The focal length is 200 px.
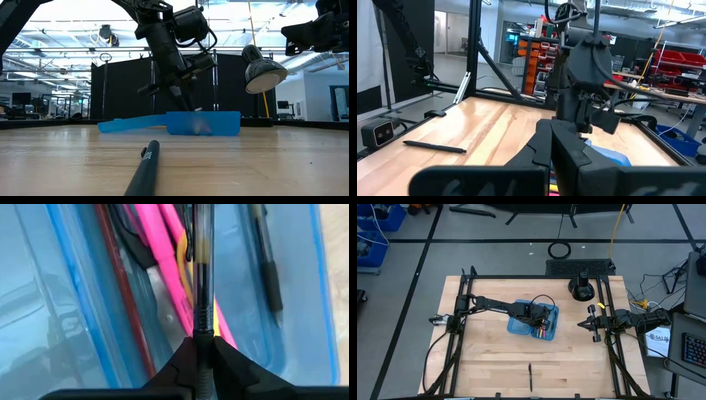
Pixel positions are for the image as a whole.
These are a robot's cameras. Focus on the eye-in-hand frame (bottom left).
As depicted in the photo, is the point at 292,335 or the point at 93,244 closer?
the point at 93,244

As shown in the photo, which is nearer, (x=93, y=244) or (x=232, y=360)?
(x=232, y=360)

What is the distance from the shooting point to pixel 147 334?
0.430 feet

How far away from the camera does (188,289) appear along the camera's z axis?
119 mm

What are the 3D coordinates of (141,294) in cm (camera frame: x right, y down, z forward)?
(-2.1, -0.4, 12.8)

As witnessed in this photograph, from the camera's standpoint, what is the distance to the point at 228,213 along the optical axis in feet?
0.475

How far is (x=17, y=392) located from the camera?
4.41 inches

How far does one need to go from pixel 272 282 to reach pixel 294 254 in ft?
0.120

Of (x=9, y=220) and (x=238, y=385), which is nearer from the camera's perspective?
(x=238, y=385)

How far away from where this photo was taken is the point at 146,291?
0.128 metres

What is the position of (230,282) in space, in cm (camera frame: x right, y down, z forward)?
(4.2, -1.4, 14.8)

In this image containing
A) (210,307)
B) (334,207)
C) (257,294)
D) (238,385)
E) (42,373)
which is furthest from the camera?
(334,207)

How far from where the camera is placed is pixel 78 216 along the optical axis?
114 millimetres

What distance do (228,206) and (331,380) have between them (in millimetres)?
192

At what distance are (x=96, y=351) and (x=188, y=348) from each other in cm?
6.4

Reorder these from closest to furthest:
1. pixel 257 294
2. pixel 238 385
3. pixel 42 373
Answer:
pixel 238 385 < pixel 42 373 < pixel 257 294

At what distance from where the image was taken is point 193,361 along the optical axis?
76 mm

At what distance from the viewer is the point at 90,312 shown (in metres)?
0.120

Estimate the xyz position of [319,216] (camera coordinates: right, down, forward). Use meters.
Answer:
(0.127, -0.076, 0.172)

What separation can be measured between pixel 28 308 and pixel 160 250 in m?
0.078

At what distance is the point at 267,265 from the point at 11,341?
17.3 centimetres

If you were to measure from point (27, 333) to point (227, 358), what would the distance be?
0.107m

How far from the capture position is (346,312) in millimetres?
189
